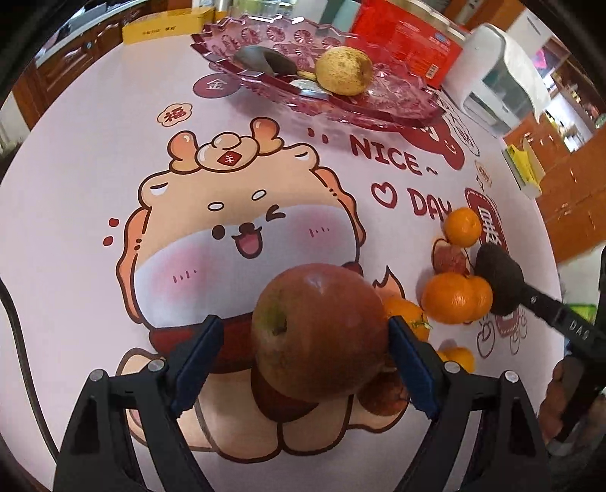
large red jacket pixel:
not visible
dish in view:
true
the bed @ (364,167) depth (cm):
not in this picture
